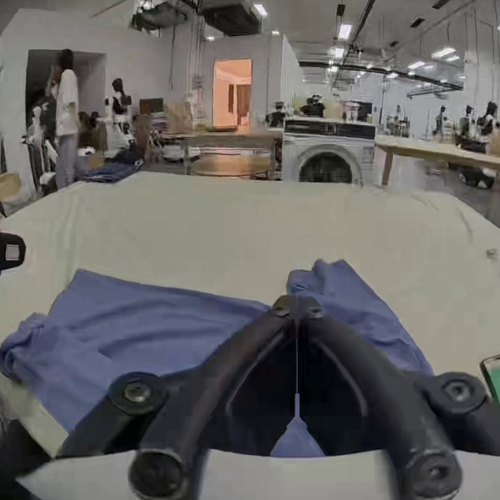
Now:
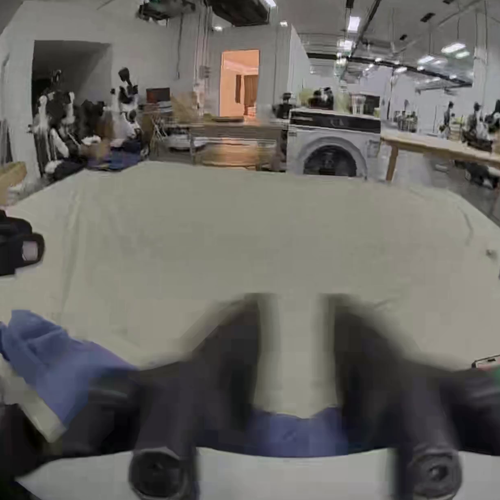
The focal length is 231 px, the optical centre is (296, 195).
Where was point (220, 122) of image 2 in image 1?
[214, 132]
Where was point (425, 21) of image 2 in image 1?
[415, 27]
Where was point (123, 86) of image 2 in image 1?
[117, 96]
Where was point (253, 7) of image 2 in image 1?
[245, 16]
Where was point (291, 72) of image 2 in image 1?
[283, 80]
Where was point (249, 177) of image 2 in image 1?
[244, 186]
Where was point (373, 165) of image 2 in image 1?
[368, 171]
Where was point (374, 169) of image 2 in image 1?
[369, 175]
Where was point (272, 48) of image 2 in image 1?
[264, 57]
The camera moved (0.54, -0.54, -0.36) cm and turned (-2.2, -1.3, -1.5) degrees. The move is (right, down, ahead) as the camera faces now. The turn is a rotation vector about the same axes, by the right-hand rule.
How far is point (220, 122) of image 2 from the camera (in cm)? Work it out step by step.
Match in image 1: (214, 132)
Lens distortion: too large to triangulate
Depth by eye ≈ 156.8 cm
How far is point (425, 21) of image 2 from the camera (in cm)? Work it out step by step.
Match in image 1: (415, 27)
Lens distortion: too large to triangulate
Depth by eye ≈ 587.9 cm
